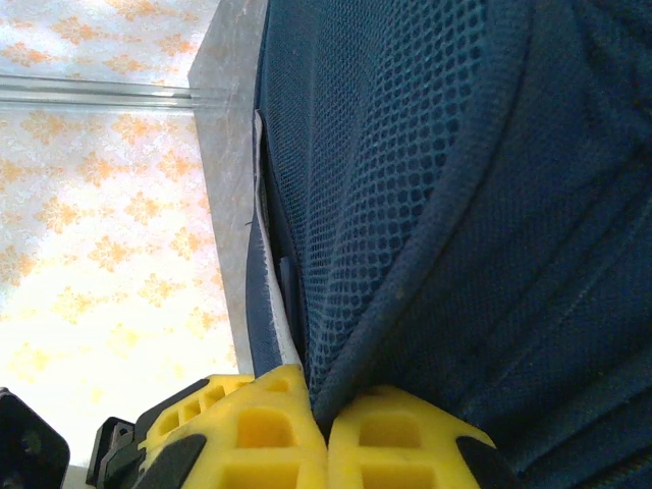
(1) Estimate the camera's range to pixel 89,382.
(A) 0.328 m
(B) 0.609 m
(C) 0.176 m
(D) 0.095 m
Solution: (B) 0.609 m
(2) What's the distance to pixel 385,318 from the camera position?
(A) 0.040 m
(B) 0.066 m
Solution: (B) 0.066 m
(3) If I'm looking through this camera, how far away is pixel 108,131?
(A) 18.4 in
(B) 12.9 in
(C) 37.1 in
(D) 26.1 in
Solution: (D) 26.1 in
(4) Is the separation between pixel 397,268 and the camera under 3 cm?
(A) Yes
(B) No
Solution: (B) No
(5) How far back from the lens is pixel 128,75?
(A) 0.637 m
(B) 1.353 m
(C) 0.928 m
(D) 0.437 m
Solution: (A) 0.637 m
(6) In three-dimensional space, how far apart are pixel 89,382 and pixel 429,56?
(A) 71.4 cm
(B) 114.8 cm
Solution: (A) 71.4 cm
